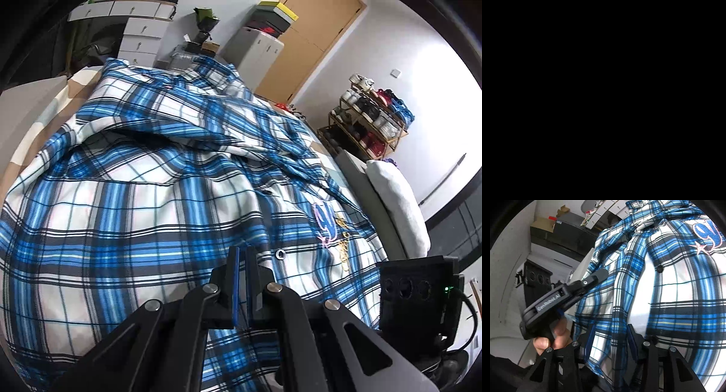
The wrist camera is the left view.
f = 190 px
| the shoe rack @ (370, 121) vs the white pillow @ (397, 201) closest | the white pillow |
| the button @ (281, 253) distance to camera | 20.0 centimeters |
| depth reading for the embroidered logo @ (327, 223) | 26.2 centimeters |
